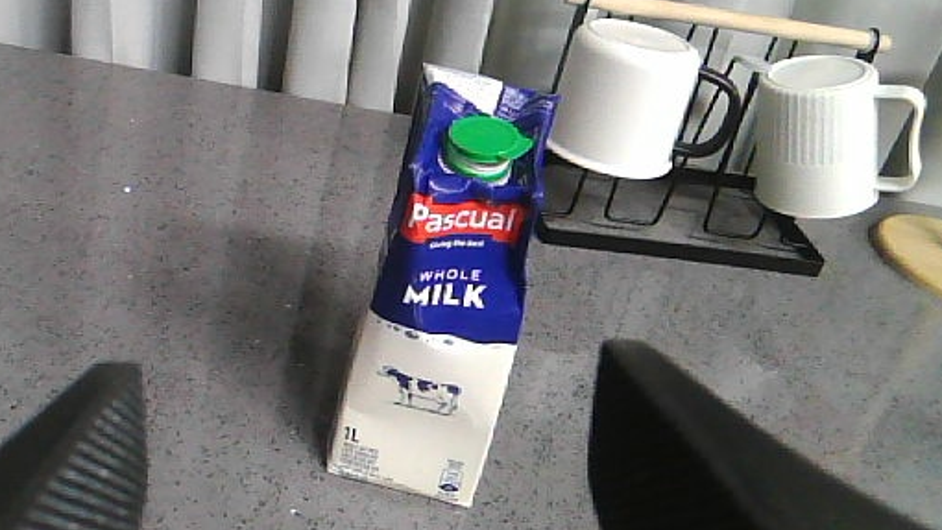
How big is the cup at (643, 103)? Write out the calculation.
Real span ≈ 13.1 cm
Endpoints: (561, 80), (735, 130)
Span in pixels = sqrt((735 - 561)^2 + (130 - 80)^2) = 181 px
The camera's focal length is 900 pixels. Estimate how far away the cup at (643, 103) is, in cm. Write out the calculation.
Depth = focal length * real span / span in pixels = 900 * 13.1 / 181 = 65.1 cm
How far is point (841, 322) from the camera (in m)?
0.661
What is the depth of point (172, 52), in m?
0.822
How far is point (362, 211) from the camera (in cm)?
67.3
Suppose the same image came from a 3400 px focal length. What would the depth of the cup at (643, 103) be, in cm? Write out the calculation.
Depth = focal length * real span / span in pixels = 3400 * 13.1 / 181 = 246.1 cm
